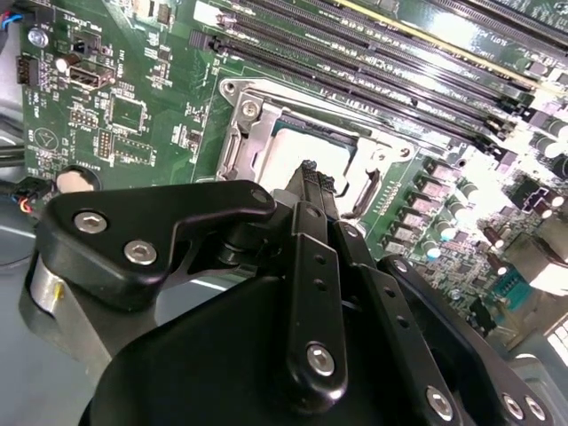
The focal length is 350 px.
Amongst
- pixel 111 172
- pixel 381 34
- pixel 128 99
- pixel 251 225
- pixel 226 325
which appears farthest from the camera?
pixel 111 172

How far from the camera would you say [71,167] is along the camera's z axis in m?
0.190

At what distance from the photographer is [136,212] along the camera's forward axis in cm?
8.0

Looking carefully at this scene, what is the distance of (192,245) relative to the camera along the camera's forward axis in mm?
96

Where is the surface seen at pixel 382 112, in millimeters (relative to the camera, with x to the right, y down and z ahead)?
(49, -48, 170)

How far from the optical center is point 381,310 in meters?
0.084

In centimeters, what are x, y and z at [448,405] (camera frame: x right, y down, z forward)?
(3.1, 3.6, 6.5)

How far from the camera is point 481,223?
204 millimetres

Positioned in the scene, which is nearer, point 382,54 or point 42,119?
point 382,54

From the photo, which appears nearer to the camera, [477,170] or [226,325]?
[226,325]

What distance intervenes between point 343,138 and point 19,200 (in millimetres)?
171

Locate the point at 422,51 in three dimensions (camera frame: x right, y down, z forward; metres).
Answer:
(0.062, -0.071, 0.154)

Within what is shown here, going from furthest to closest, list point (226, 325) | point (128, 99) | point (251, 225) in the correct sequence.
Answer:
point (128, 99) → point (251, 225) → point (226, 325)

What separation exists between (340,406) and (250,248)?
0.055m

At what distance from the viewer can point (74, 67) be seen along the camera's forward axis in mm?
151

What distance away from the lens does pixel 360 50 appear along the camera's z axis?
6.08 inches

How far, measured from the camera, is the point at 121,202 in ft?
0.266

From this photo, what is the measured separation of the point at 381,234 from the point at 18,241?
212 mm

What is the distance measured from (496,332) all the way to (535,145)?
0.115 metres

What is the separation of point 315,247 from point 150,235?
0.043 m

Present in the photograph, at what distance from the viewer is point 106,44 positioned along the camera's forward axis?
0.159m

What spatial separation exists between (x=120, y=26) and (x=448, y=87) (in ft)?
0.497

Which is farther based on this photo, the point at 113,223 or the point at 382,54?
the point at 382,54
